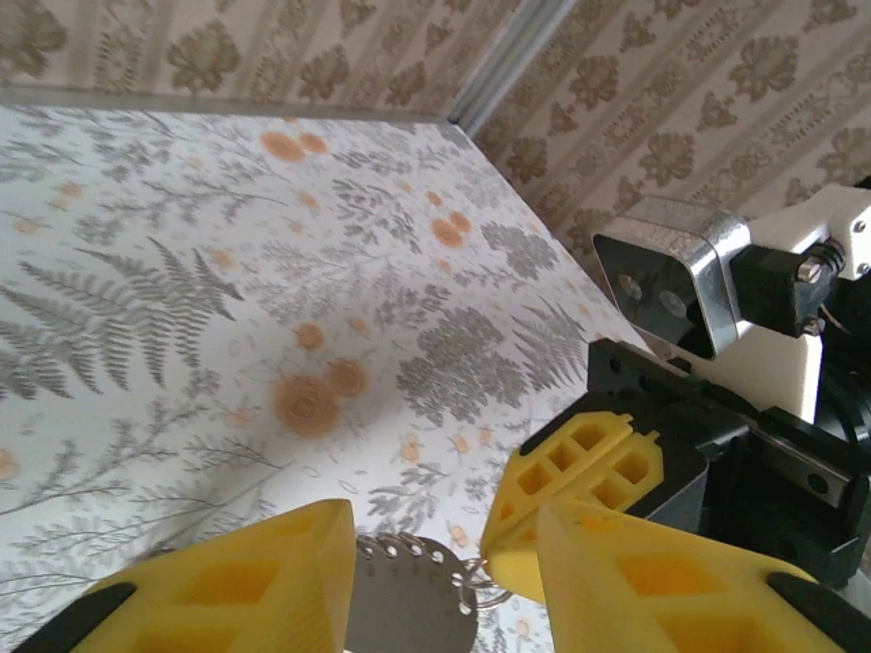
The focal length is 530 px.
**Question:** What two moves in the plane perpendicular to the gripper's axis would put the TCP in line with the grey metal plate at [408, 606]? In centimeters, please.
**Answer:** 1.2 cm to the left and 7.6 cm down

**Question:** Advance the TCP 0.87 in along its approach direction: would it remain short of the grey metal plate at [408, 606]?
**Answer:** yes

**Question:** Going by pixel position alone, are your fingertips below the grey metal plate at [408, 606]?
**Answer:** no

